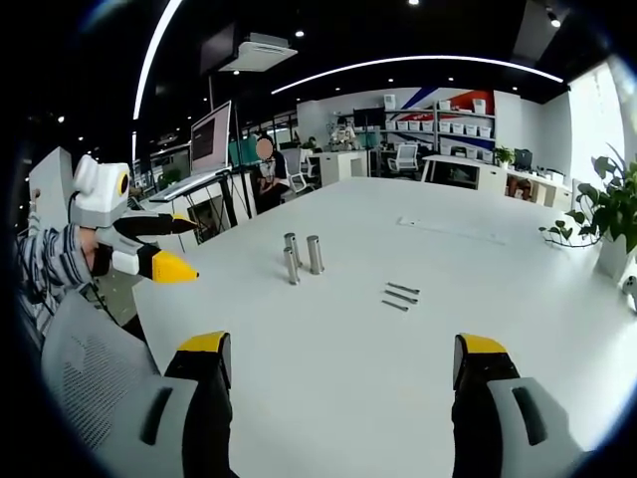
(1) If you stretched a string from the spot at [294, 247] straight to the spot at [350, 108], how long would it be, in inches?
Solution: 234.5 inches
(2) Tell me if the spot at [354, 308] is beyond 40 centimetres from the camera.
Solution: nope
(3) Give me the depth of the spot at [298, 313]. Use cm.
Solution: 27.8 centimetres
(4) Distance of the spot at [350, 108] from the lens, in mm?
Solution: 4945 millimetres
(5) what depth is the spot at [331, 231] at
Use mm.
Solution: 513 millimetres
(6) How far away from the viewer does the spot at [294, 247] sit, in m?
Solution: 0.362 metres
